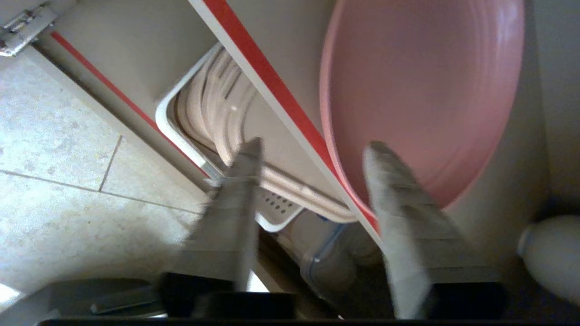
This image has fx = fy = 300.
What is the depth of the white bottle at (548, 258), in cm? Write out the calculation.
Physical size ≈ 9.5 cm
Edge pixels: (548, 218), (548, 290)
Size in the image = 290 - 218 = 72 px
Distance = focal length × physical size / size in the image = 300 × 9.5 / 72 = 39.6 cm
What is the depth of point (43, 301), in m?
0.46
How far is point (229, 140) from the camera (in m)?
0.26
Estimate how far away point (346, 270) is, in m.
0.55
